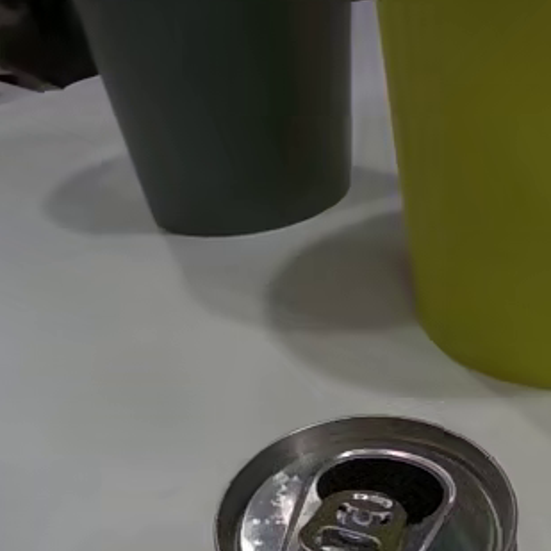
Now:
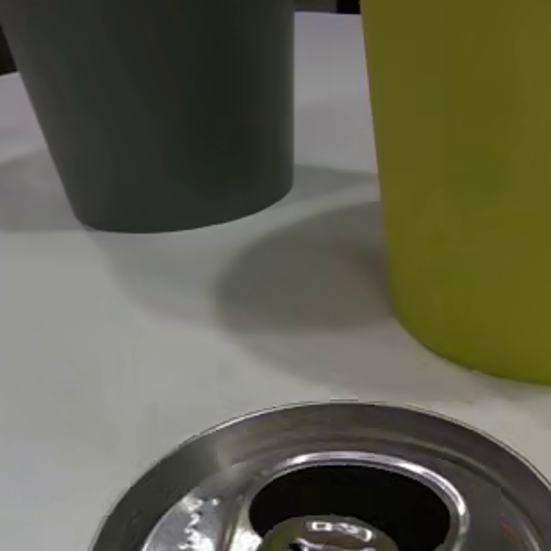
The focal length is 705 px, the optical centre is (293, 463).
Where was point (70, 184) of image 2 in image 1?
[149, 194]
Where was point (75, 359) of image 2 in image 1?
[150, 355]
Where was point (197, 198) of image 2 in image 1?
[258, 207]
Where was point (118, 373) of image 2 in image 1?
[184, 368]
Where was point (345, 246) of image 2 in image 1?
[386, 253]
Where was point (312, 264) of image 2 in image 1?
[356, 270]
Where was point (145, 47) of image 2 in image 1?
[213, 79]
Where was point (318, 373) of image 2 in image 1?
[349, 372]
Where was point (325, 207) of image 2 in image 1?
[373, 213]
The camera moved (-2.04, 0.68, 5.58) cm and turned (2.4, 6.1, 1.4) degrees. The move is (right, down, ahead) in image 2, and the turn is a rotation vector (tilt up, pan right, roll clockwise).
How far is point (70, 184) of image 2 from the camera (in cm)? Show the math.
Same point in image 1: (149, 194)
Lens distortion: small
With the camera's turn undone = (149, 194) rotated by (-2.4, -6.1, -1.4) degrees = (65, 225)
Disparity in y = 225 - 184 = 41 px
Pixels from centre = 225 - 463 = -238 px
Depth = (focal length * move down - pixels from centre * move ahead) / disparity = (705 * 0.68 - (-238) * 5.58) / 41 = (479.4 - (-1328.04)) / 41 = 1807.44 / 41 = 44.1 cm
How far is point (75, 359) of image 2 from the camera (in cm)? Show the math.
Same point in image 1: (150, 355)
Lens distortion: small
With the camera's turn undone = (150, 355) rotated by (-2.4, -6.1, -1.4) degrees = (69, 387)
Disparity in y = 387 - 359 = 28 px
Pixels from centre = 387 - 463 = -76 px
Depth = (focal length * move down - pixels from centre * move ahead) / disparity = (705 * 0.68 - (-76) * 5.58) / 28 = (479.4 - (-424.08)) / 28 = 903.48 / 28 = 32.3 cm
